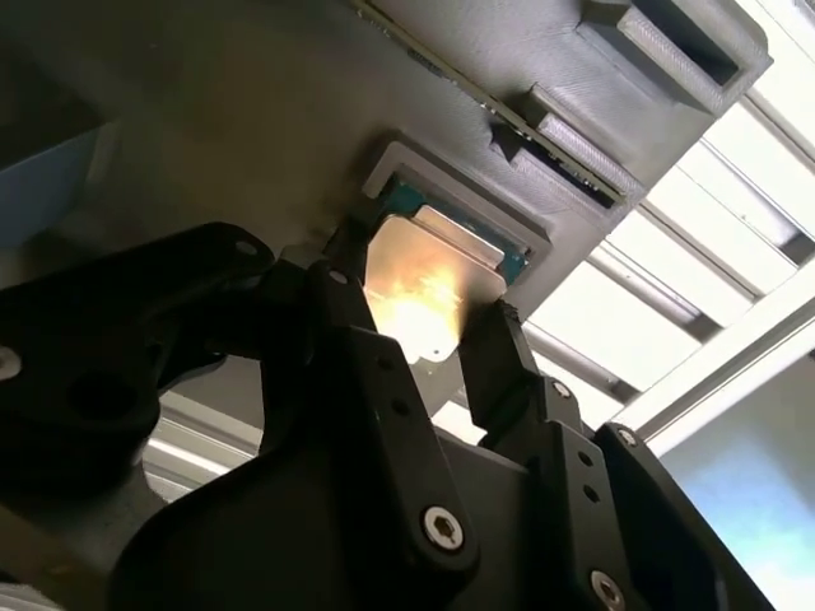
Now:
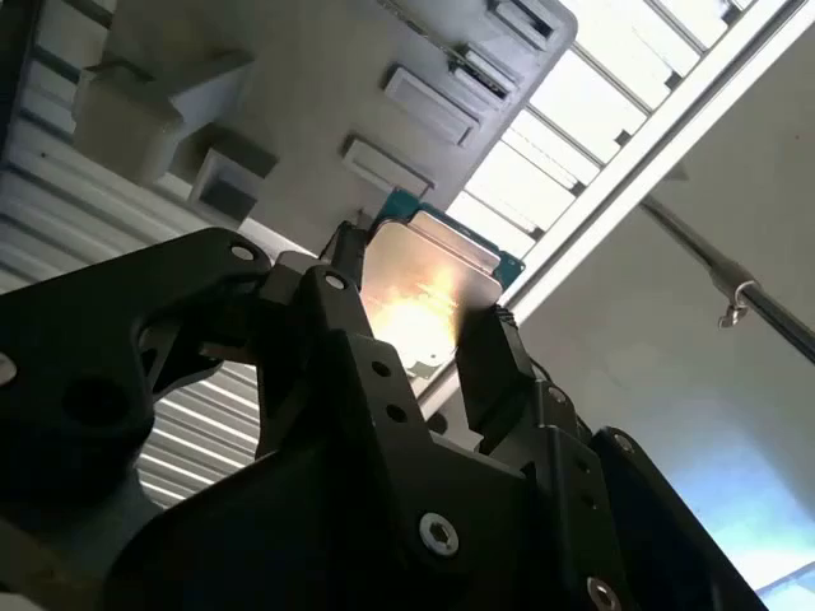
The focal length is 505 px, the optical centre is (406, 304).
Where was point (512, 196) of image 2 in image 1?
[590, 341]
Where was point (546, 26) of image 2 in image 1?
[723, 59]
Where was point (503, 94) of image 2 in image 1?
[611, 201]
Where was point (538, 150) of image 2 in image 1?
[643, 271]
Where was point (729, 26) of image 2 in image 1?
out of view
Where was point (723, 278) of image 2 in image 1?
out of view
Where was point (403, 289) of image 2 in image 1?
moved
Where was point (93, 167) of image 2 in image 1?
out of view
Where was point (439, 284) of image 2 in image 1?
moved
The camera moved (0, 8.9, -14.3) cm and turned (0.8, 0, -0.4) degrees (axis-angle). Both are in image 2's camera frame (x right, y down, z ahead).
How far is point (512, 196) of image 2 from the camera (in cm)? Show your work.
Match in image 1: (590, 341)
Lens distortion: small
Corrected for the turn = (590, 341) rotated by (-0.8, 0, 0.4) degrees = (590, 349)
Disparity in y = 349 - 196 = 153 px
Pixels from centre = 349 - 304 = 45 px
Depth = (focal length * move down - pixels from centre * move ahead) / disparity = (505 * 8.9 - 45 * (-14.3)) / 153 = (4494.5 - (-643.5)) / 153 = 5138 / 153 = 33.6 cm
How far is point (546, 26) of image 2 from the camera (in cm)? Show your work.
Match in image 1: (723, 59)
Lens distortion: small
Corrected for the turn = (723, 59) rotated by (-0.8, 0, 0.4) degrees = (723, 70)
Disparity in x = 723 - 546 = 177 px
Pixels from centre = 723 - 406 = 317 px
Depth = (focal length * move right - pixels from centre * move ahead) / disparity = (505 * 0 - 317 * (-14.3)) / 177 = (0 - (-4533.1)) / 177 = 4533.1 / 177 = 25.6 cm
